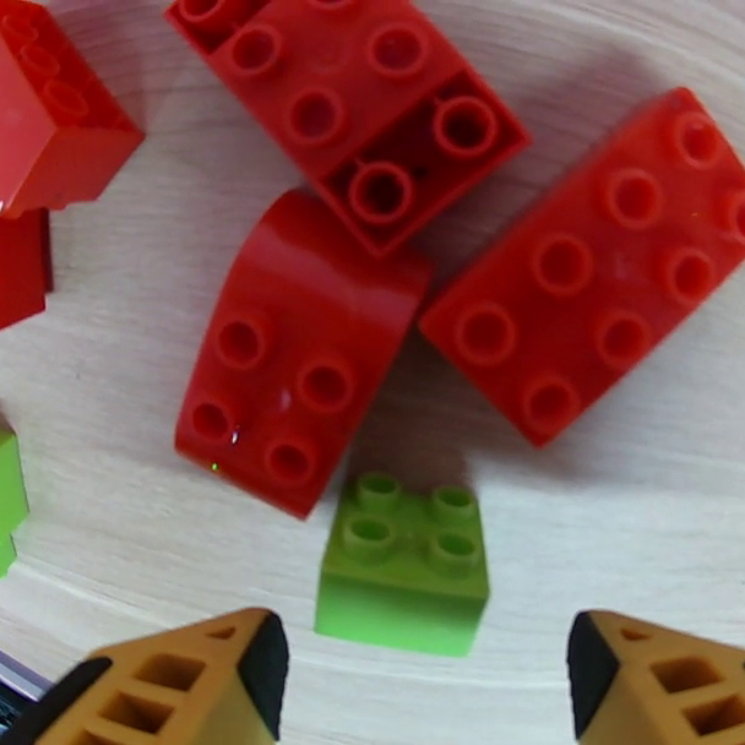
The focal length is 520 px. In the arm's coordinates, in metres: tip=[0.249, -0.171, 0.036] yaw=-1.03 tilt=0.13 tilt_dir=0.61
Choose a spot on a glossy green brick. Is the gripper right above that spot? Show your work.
Glossy green brick: pixel (403, 564)
Spot straight below the gripper: (436, 635)
Gap right in the image: about -0.007 m
Gap up in the image: about 0.014 m
Image right, in the arm's axes = (cos(yaw), sin(yaw)) = (cos(-1.03), sin(-1.03)) = (0.515, -0.857)
Image up, in the arm's axes = (-sin(yaw), cos(yaw)) = (0.857, 0.515)
Move = gap right * image right + gap up * image up = -0.007 * (0.515, -0.857) + 0.014 * (0.857, 0.515) = (0.008, 0.013) m
New position = tip + move = (0.249, -0.171) + (0.008, 0.013) = (0.257, -0.158) m
Distance to move = sqrt(0.008^2 + 0.013^2) = 0.015 m
Lined up (within 0.02 m)? 0.015 < 0.02, so yes
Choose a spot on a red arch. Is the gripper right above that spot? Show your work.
Red arch: pixel (297, 349)
Spot straight below the gripper: (436, 635)
Gap right in the image: about -0.024 m
Gap up in the image: about 0.053 m
Image right, in the arm's axes = (cos(yaw), sin(yaw)) = (cos(-1.03), sin(-1.03)) = (0.515, -0.857)
Image up, in the arm's axes = (-sin(yaw), cos(yaw)) = (0.857, 0.515)
Move = gap right * image right + gap up * image up = -0.024 * (0.515, -0.857) + 0.053 * (0.857, 0.515) = (0.033, 0.048) m
New position = tip + move = (0.249, -0.171) + (0.033, 0.048) = (0.282, -0.123) m
Distance to move = sqrt(0.033^2 + 0.048^2) = 0.058 m
Lined up (within 0.02 m)? 0.058 >= 0.02, so no
